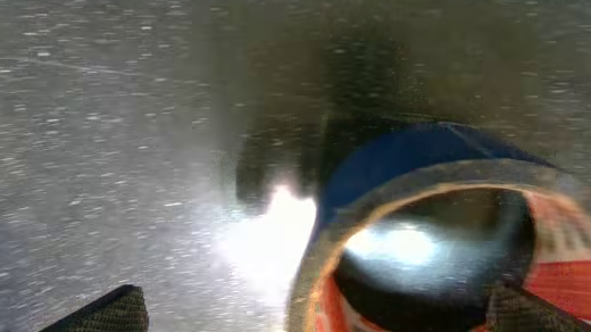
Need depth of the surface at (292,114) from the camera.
Approximately 0.130 m

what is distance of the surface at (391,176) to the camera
Approximately 0.079 m

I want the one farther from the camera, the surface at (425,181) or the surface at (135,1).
The surface at (135,1)

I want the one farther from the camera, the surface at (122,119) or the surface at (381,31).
The surface at (122,119)

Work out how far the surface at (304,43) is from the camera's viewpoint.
Approximately 0.124 m

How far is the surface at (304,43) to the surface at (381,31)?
Approximately 0.025 m

